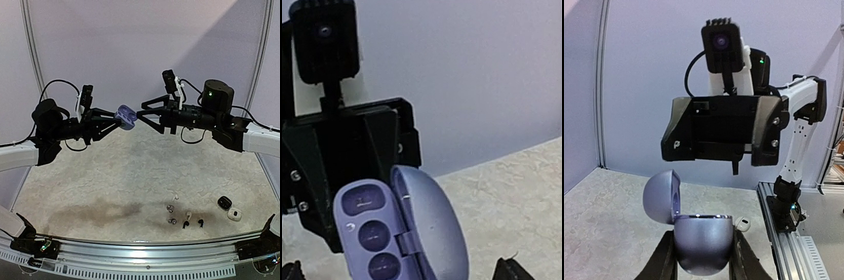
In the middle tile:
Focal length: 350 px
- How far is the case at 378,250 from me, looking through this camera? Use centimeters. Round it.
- 13 cm
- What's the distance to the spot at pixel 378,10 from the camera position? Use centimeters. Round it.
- 61 cm
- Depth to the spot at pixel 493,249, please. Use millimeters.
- 559 mm
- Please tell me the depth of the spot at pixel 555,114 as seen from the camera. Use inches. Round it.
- 33 in
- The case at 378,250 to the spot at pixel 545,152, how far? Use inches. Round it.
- 28 in
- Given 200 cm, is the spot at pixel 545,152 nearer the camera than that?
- yes
